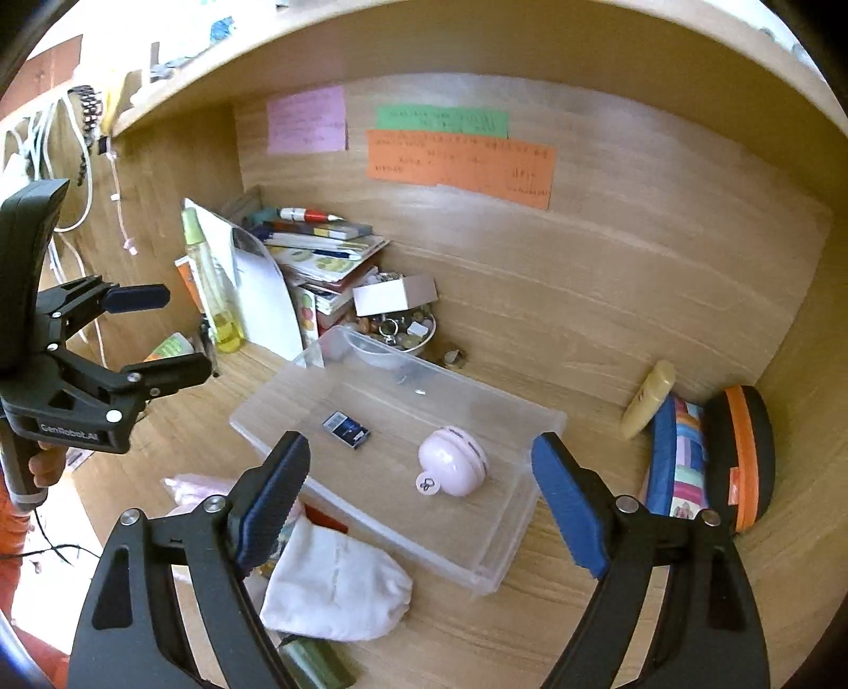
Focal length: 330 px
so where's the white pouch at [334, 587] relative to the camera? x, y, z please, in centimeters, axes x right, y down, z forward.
-5.7, 15.7, 17.4

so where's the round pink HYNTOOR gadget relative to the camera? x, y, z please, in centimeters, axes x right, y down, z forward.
2.7, 8.7, 26.0

